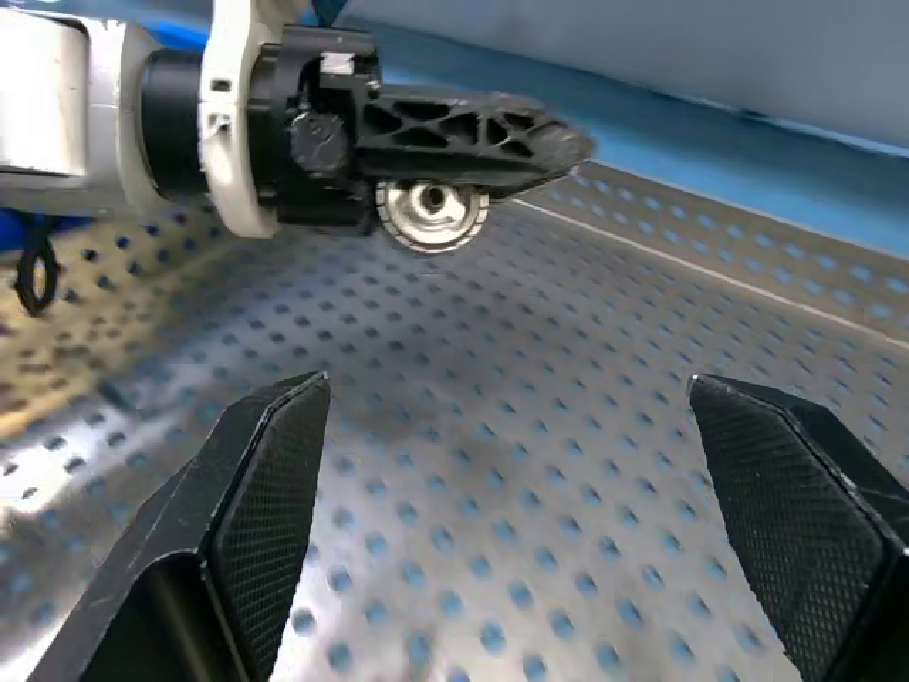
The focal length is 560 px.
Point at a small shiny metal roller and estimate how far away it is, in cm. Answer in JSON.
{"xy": [433, 209], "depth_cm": 17.1}
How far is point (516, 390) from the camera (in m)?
0.238
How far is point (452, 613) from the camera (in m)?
0.170
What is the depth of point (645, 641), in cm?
16.4
